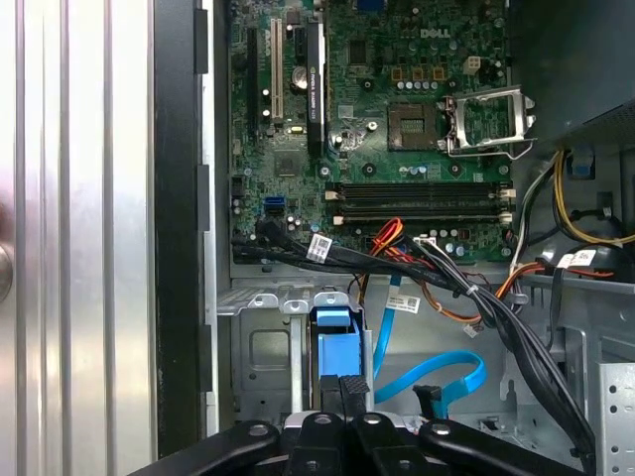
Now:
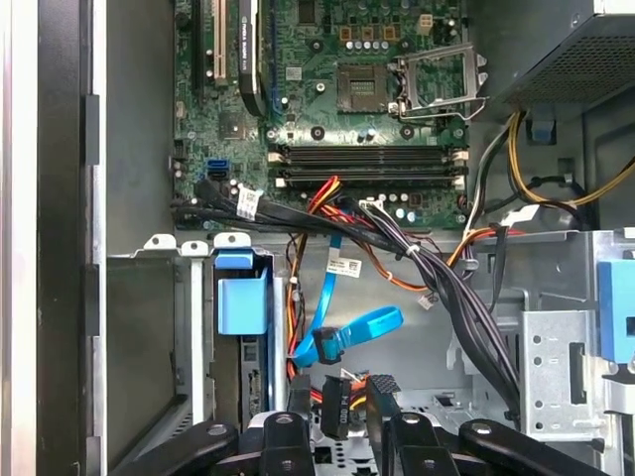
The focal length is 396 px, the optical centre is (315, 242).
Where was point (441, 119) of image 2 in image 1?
[487, 156]
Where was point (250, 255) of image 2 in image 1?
[347, 312]
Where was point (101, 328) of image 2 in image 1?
[214, 384]
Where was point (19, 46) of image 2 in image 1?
[77, 83]
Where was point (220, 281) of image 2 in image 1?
[320, 335]
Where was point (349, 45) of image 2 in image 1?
[400, 85]
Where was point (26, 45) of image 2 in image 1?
[83, 82]
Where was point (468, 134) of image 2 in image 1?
[512, 169]
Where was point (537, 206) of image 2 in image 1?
[593, 251]
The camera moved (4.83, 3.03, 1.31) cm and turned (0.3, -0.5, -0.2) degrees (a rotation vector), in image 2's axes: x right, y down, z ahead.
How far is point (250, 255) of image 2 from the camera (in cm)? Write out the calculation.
In image 1: (347, 312)
Lens distortion: small
Corrected for the turn = (347, 312) rotated by (-0.3, 0.5, 0.2) degrees = (350, 314)
Parallax in x = 350 - 250 = 100 px
Pixels from centre = 350 - 315 = 35 px
Depth = (focal length · move right - pixels from centre · move ahead) / parallax = (396 · 4.83 - 35 · 1.31) / 100 = (1912.68 - 45.85) / 100 = 1866.83 / 100 = 18.7 cm
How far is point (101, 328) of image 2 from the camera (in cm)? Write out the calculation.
In image 1: (214, 384)
Lens distortion: small
Corrected for the turn = (214, 384) rotated by (-0.3, 0.5, 0.2) degrees = (217, 386)
Parallax in x = 217 - 101 = 116 px
Pixels from centre = 217 - 315 = -98 px
Depth = (focal length · move right - pixels from centre · move ahead) / parallax = (396 · 4.83 - (-98) · 1.31) / 116 = (1912.68 - (-128.38)) / 116 = 2041.06 / 116 = 17.6 cm
